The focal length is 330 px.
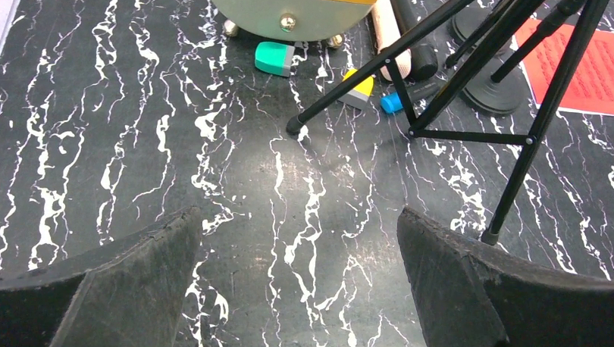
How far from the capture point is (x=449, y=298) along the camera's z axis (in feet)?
0.318

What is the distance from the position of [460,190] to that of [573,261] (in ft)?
0.555

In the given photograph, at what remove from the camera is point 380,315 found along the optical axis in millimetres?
358

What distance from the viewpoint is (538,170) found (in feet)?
1.568

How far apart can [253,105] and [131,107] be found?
15.3 centimetres

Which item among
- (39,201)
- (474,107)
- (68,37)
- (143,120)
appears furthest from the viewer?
(474,107)

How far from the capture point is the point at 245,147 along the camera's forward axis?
0.414 meters

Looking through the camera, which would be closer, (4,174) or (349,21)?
(4,174)

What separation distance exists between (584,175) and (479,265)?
0.552 meters

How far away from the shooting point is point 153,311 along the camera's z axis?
101 mm

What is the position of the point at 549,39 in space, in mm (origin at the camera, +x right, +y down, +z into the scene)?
(452, -250, 608)

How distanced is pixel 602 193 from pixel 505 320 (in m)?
0.565

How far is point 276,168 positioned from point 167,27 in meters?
0.272

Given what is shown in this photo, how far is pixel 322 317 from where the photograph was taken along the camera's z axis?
34.6cm

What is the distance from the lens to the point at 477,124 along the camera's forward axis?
49.4 cm

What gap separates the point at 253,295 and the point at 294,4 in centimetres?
35.5

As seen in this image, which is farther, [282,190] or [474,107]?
[474,107]

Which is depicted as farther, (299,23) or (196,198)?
(299,23)

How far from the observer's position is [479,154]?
0.471 m

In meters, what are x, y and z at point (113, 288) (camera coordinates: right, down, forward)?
(-0.048, 0.028, 0.080)

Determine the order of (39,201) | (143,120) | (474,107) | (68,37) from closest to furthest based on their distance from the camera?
1. (39,201)
2. (143,120)
3. (68,37)
4. (474,107)

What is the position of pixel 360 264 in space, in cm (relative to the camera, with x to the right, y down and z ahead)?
(6.1, 10.5, 37.6)

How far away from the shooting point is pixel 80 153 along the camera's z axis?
375 millimetres
